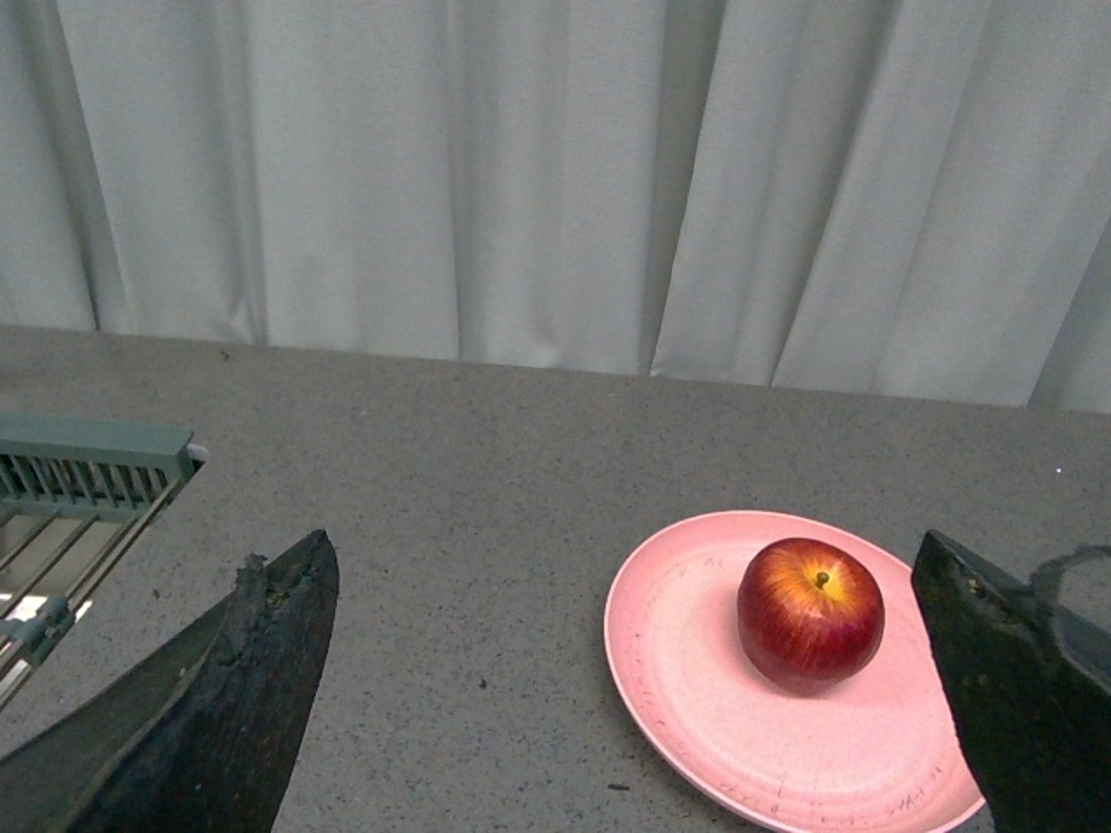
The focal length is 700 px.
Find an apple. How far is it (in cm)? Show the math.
Pixel: (808, 599)
Endpoints: (811, 538), (811, 693)
Span in pixels = 693 − 538 = 155 px
Physical span ≈ 8.6 cm
Distance = focal length × physical span / span in pixels = 700 × 8.6 / 155 = 38.8 cm
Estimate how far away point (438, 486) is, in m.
0.565
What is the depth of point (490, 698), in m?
0.399
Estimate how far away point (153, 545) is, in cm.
49.8
